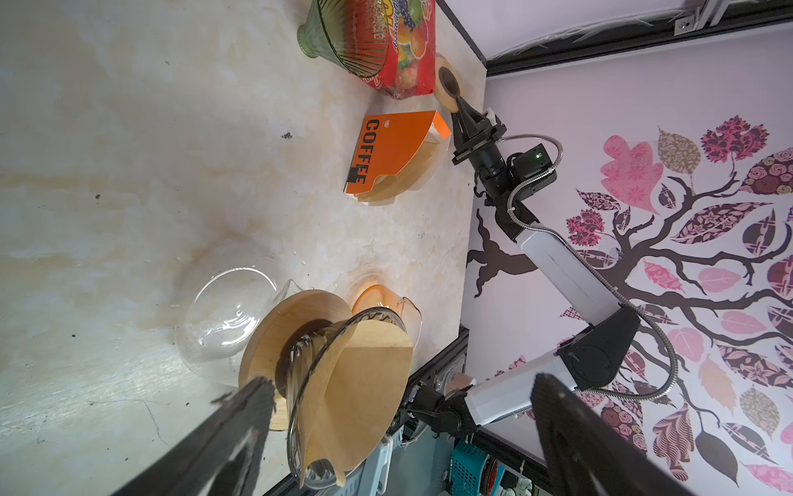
Q1. What move, in centimetres along the camera axes (x right, y down, z forward), would bring the gripper's fingertips exactly to the orange filter pack?
A1. (0.1, -16.6, 26.2)

Q2. hey, could you tell me where the brown paper coffee filter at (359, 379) is compared to the gripper's fingertips? i'd like x, y, z in centimetres, with the camera's axes being x right, y down, z forward.
A2. (-3.2, 5.7, 12.9)

